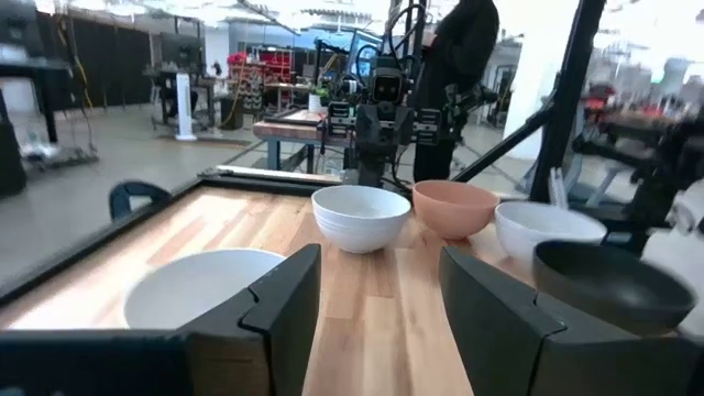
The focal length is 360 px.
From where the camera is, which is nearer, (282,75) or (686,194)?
(686,194)

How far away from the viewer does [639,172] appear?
2.413 ft

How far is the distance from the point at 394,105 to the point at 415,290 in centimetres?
29.7

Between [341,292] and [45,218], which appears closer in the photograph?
[341,292]

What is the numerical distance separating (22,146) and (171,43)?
2.328 m

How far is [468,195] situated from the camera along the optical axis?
668 millimetres

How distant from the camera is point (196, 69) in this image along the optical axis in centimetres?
501.0

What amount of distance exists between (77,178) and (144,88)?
2.352 m

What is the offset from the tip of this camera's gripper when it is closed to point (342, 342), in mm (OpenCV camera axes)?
(-22, 121, 243)

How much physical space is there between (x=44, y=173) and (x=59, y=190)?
62.1 cm

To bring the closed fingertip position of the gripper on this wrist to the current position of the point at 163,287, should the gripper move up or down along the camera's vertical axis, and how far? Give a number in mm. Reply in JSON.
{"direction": "down", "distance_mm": 55}

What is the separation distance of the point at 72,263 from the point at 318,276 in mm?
479

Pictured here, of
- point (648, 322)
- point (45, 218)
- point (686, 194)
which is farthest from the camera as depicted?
point (45, 218)

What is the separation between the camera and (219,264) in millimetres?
357

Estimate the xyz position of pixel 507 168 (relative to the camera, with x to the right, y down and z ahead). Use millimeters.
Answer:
(1631, -343, 3781)

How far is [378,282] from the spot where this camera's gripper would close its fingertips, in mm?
365

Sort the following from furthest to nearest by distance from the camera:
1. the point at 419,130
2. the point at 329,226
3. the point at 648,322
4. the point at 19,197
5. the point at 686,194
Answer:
the point at 19,197, the point at 686,194, the point at 419,130, the point at 329,226, the point at 648,322

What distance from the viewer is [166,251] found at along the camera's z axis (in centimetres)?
49.1

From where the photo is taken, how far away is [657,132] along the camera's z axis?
70.3cm

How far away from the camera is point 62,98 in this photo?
3.531 metres

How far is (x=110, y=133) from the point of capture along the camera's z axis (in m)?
4.993

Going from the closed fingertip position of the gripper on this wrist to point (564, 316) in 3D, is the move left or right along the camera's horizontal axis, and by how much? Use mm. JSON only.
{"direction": "right", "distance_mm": 28}

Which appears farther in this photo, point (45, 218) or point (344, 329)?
point (45, 218)

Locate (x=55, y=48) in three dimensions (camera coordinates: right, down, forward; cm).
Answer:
(-286.4, -145.9, 338.1)

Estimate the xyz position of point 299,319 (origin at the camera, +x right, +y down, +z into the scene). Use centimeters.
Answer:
(-1.2, 2.7, 8.1)

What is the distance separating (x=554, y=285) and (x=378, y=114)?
35.2 centimetres

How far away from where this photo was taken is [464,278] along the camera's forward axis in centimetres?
8.5
